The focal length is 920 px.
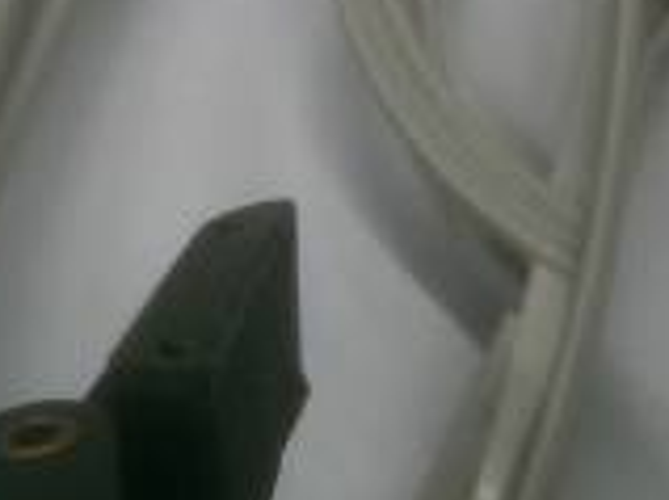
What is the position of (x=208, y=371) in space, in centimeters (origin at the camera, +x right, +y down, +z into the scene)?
(-0.9, 0.9, 6.9)

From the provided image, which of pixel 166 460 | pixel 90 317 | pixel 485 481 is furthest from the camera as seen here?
pixel 90 317

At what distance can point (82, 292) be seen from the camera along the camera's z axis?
0.146 meters

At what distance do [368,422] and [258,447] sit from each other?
5.2 cm

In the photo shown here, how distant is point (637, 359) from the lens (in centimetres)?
13.0

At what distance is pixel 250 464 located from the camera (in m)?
0.079

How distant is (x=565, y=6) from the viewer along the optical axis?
154 millimetres

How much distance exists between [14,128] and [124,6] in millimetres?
29

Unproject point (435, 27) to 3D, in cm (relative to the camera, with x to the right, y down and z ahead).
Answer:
(1.6, -3.6, 14.4)

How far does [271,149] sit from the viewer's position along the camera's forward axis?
0.495 feet

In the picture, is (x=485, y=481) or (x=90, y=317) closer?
(x=485, y=481)

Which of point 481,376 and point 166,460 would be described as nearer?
point 166,460

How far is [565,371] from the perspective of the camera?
11.9cm

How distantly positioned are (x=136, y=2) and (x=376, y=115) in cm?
5.0

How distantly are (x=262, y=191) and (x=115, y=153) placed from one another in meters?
0.026

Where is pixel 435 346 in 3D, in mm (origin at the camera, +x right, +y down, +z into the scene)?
(15, 14, 135)

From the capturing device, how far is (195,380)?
69 mm

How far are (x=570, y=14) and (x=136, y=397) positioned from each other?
0.112 meters

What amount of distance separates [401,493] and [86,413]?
0.069 metres

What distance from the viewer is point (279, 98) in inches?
6.08

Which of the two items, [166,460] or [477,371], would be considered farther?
[477,371]

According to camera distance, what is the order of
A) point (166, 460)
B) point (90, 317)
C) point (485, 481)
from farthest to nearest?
point (90, 317) > point (485, 481) > point (166, 460)

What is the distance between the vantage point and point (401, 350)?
135 millimetres
